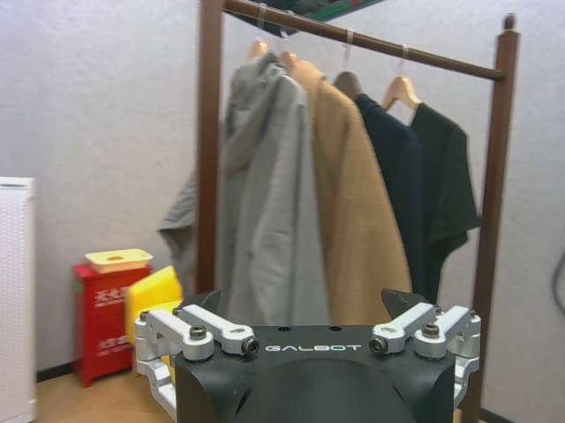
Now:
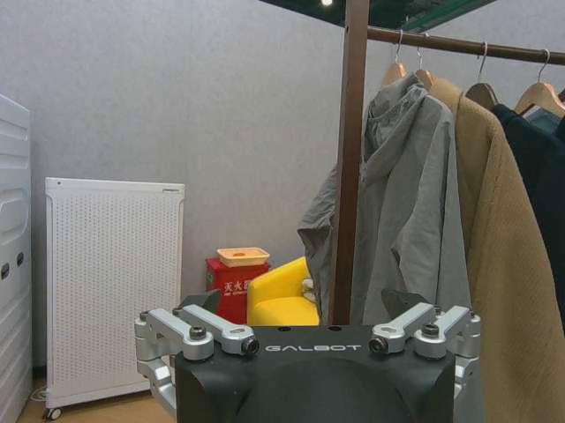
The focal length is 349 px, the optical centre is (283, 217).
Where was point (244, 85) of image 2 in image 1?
[116, 65]
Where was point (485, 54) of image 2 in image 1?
[351, 42]
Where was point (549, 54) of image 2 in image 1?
[407, 49]
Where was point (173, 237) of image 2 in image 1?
[19, 243]
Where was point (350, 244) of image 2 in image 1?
[210, 246]
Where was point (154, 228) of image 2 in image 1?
out of view
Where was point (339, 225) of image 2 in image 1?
[196, 225]
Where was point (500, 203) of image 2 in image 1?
[358, 197]
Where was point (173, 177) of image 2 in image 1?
[23, 170]
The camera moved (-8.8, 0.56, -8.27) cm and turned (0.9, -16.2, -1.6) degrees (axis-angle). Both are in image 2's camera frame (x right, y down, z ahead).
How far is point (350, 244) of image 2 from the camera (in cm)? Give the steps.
Same point in image 1: (210, 246)
Lens distortion: small
Corrected for the turn = (210, 246) rotated by (-0.9, 16.2, 1.6) degrees = (309, 250)
Disparity in x = 309 - 350 = -41 px
Pixels from centre = 309 - 283 = 26 px
Depth = (focal length * move right - pixels from centre * move ahead) / disparity = (349 * (-8.8) - 26 * (-8.27)) / (-41) = (-3071.2 - (-215.02)) / (-41) = -2856.18 / (-41) = 69.7 cm
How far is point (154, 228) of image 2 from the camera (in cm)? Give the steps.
Same point in image 1: out of view, so can't triangulate
Estimated depth: about 155.9 cm
